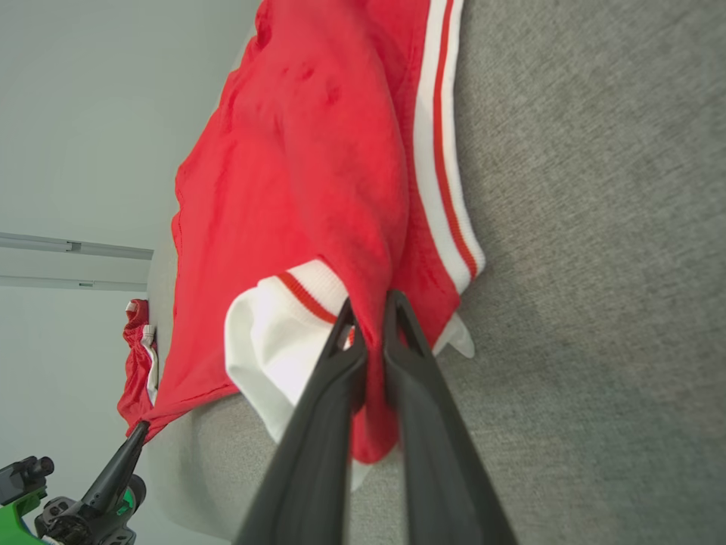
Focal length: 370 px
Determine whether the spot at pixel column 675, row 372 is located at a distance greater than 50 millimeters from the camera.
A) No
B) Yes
B) Yes
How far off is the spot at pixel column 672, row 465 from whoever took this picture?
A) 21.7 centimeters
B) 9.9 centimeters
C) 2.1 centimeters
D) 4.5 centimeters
B) 9.9 centimeters
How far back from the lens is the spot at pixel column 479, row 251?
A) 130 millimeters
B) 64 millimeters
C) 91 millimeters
A) 130 millimeters
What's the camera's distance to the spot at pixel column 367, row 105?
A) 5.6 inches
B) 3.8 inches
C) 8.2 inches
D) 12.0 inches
A) 5.6 inches
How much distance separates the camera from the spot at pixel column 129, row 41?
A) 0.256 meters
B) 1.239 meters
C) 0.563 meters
C) 0.563 meters
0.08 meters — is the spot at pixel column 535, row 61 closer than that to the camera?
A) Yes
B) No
B) No
